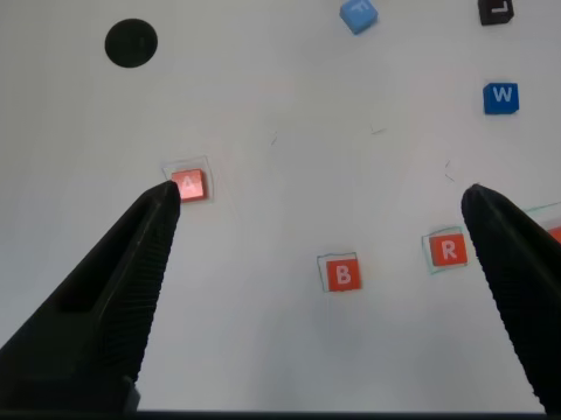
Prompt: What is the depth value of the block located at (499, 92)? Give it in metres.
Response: 0.392 m.

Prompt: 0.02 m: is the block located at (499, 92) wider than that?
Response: Yep.

